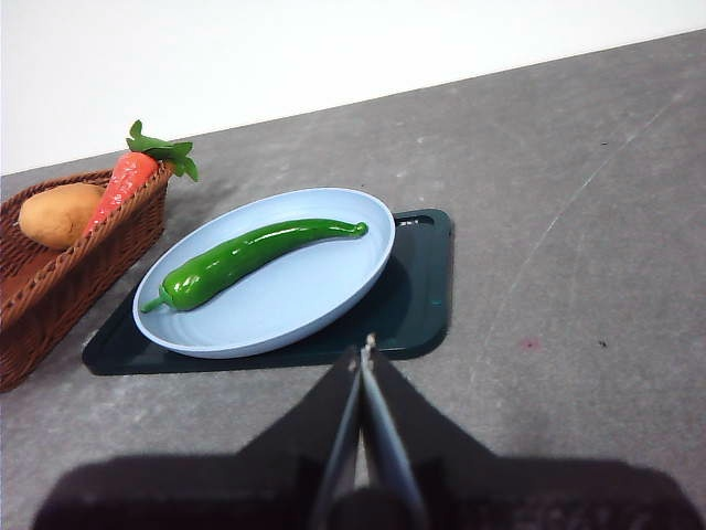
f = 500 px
Compared with the point at <463, 334>, the point at <163, 191> is farther from the lens by 19.4 cm.
In this photo, of the point at <453, 388> and the point at <214, 265>, the one closer to the camera is the point at <453, 388>.
The Euclidean distance from the point at <328, 358> to the point at <665, 317> measures 18.8 cm.
